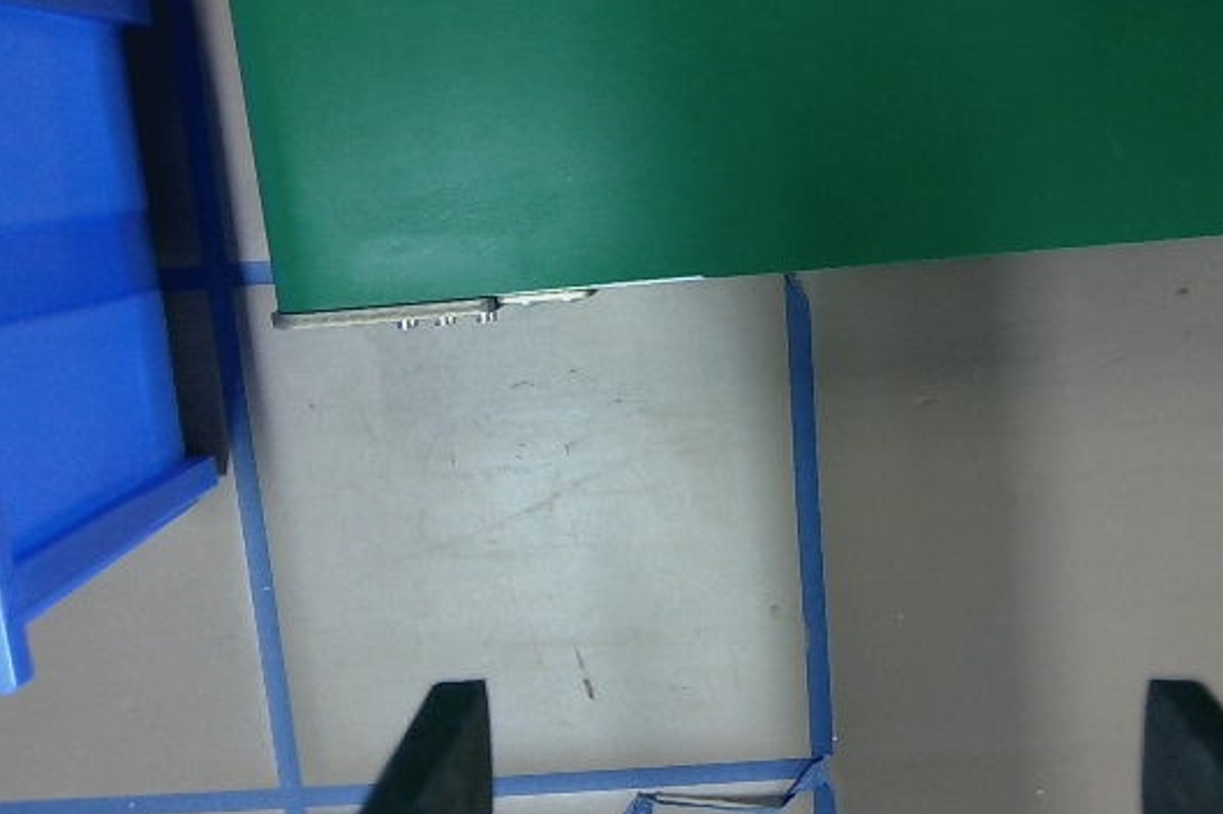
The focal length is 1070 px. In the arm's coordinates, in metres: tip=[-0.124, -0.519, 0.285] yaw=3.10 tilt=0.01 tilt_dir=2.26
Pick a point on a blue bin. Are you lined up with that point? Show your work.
Blue bin: pixel (93, 468)
Going straight down, the gripper lands at: (776, 372)
Gap right in the image ≈ -0.247 m
Gap up in the image ≈ -0.018 m
Image right, in the arm's axes = (cos(yaw), sin(yaw)) = (cos(3.10), sin(3.10)) = (-0.999, 0.042)
Image up, in the arm's axes = (-sin(yaw), cos(yaw)) = (-0.042, -0.999)
Move = gap right · image right + gap up · image up = -0.247 · (-0.999, 0.042) + (-0.018) · (-0.042, -0.999) = (0.248, 0.008) m
Goal = tip + move = (-0.124, -0.519) + (0.248, 0.008) = (0.124, -0.511) m
Distance to move = √(0.248² + 0.008²) = 0.248 m
Lined up (within 0.02 m)? 0.248 ≥ 0.02, so no
